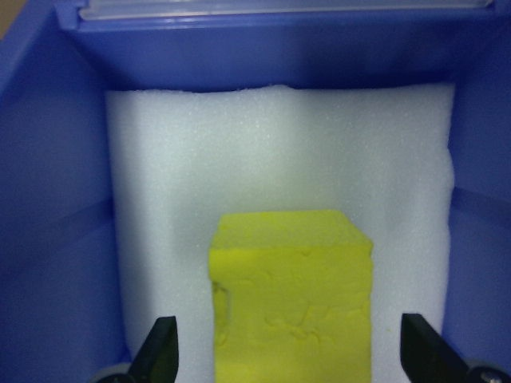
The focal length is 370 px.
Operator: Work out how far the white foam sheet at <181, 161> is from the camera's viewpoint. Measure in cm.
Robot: 18.6
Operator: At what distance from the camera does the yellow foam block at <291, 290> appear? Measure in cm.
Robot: 13.2
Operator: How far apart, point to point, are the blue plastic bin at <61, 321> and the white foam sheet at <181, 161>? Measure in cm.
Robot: 8.7
